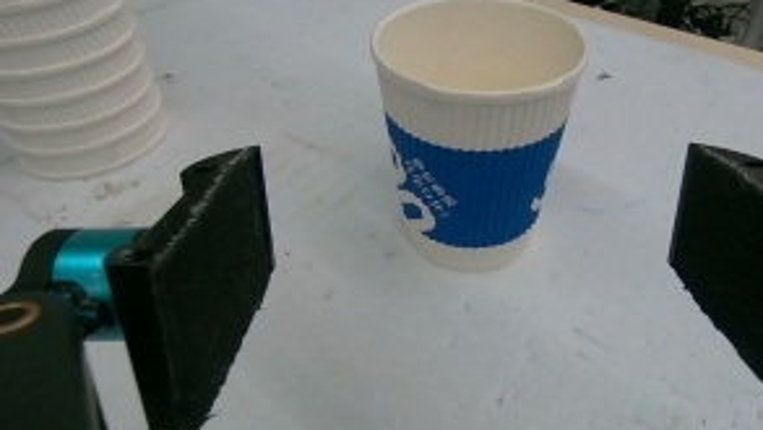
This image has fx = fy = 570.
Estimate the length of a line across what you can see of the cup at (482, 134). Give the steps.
Actual size ~ 6.3 cm
Endpoints: (389, 134), (561, 134)
Apparent size = 561 - 389 = 172 px
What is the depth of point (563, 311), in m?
0.224
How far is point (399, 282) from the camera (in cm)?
23.5
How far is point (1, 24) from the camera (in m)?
0.235
